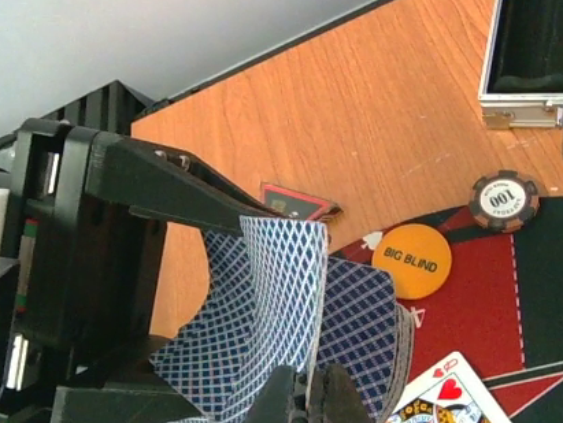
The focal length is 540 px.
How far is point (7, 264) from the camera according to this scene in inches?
5.28

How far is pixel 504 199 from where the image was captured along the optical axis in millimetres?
314

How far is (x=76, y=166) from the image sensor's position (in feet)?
0.551

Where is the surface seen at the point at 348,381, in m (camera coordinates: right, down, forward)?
(0.011, 0.028, 0.087)

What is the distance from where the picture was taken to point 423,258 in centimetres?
32.3

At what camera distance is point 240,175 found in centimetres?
42.7

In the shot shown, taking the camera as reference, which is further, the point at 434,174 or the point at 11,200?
the point at 434,174

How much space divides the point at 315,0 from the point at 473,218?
294 millimetres

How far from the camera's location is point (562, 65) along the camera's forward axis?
32.3 centimetres

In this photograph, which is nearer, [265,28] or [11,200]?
[11,200]

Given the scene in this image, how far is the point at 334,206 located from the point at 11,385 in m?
0.233

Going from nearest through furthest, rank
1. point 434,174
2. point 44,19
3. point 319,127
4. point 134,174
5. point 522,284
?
point 134,174 < point 522,284 < point 434,174 < point 319,127 < point 44,19

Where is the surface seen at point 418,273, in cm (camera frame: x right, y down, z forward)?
(8.3, 3.7, 32.1)

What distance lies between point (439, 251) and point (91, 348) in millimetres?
208

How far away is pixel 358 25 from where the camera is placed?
448 mm

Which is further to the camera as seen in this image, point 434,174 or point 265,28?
point 265,28

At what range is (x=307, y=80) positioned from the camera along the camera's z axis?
44.4 cm

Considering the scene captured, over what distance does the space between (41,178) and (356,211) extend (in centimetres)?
23.1

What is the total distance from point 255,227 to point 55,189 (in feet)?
0.232

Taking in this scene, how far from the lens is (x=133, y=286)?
0.215m

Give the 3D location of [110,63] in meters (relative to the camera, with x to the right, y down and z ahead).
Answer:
(-0.172, -0.149, 0.544)

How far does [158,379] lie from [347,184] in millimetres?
229

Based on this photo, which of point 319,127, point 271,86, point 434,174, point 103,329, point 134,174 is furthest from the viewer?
point 271,86
